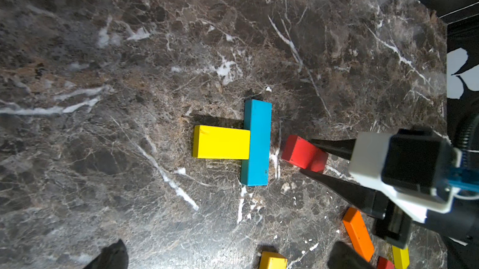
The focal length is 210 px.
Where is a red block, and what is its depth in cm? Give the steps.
Pixel: (301, 154)
Endpoints: (299, 167), (310, 143)
Size in the image = sqrt((310 - 299)**2 + (167 - 143)**2) = 26 px
Physical size ~ 3.0 cm
Distance from the camera = focal length * physical size / size in the image = 210 * 3.0 / 26 = 24.2 cm
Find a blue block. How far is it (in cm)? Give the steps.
Pixel: (258, 109)
Endpoints: (254, 185), (258, 100)
Size in the image = sqrt((258 - 254)**2 + (185 - 100)**2) = 85 px
Physical size ~ 8.9 cm
Distance from the camera = focal length * physical size / size in the image = 210 * 8.9 / 85 = 22.0 cm
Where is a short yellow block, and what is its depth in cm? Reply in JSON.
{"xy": [404, 260], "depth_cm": 40.6}
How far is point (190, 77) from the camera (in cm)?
21.0
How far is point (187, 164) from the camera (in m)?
0.207
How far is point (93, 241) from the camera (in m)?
0.168
